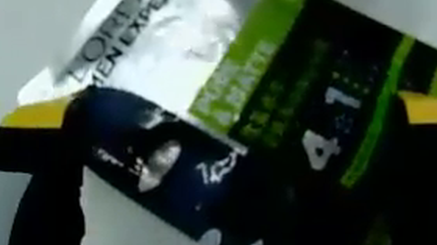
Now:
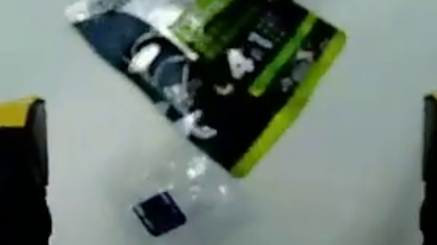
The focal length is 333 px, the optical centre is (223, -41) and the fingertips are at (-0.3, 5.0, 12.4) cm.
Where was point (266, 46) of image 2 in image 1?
[352, 105]
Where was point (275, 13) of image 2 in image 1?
[354, 49]
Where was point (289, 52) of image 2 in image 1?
[385, 104]
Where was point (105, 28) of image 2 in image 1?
[88, 119]
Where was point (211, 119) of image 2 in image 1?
[289, 240]
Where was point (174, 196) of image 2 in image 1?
out of view
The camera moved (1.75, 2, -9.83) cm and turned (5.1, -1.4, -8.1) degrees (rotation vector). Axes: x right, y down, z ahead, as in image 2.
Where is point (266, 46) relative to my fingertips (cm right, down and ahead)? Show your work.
Same point in image 1: (352, 105)
Lens distortion: too large to triangulate
Estimated depth ~ 20.6 cm
Right of the camera = (x - centre x) * depth / focal length = (266 - 223) * 20.6 / 333 = 2.7 cm
Down from the camera = (y - centre y) * depth / focal length = (46 - (-41)) * 20.6 / 333 = 5.4 cm
From the fingertips = (right, down, depth) - fingertips = (2.7, 5.4, 20.6) - (-0.3, 5.0, 12.4) = (3.0, 0.4, 8.2) cm
Between the fingers? no
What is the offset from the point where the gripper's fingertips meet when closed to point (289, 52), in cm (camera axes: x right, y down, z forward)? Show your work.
Same point in image 1: (385, 104)
Lens distortion: too large to triangulate
Estimated depth ~ 20.5 cm
Right of the camera ~ 4.2 cm
Down from the camera ~ 5.9 cm
From the fingertips = (right, down, depth) - fingertips = (4.2, 5.9, 20.5) - (-0.3, 5.0, 12.4) = (4.5, 0.9, 8.1) cm
Between the fingers? no
